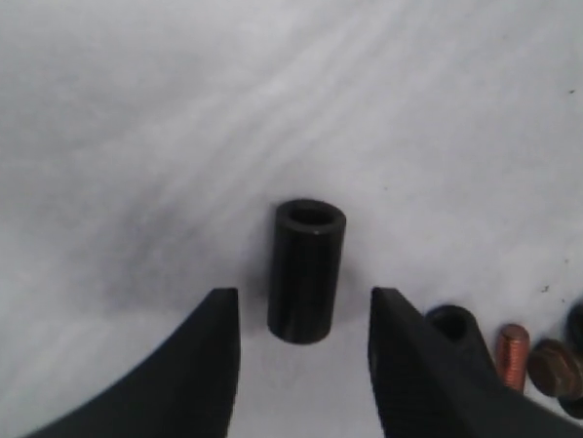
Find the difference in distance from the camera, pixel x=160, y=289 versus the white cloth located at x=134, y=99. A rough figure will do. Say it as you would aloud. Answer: Twenty-two millimetres.
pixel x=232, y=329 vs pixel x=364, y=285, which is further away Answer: Pixel x=364, y=285.
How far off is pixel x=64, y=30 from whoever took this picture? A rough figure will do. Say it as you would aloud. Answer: Ninety-four millimetres.
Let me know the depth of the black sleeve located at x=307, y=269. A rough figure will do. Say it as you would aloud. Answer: One hundred thirteen millimetres.
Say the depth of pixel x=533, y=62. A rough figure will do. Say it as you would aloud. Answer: One hundred twenty-two millimetres.
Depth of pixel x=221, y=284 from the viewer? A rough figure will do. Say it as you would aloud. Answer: One hundred twenty-eight millimetres.
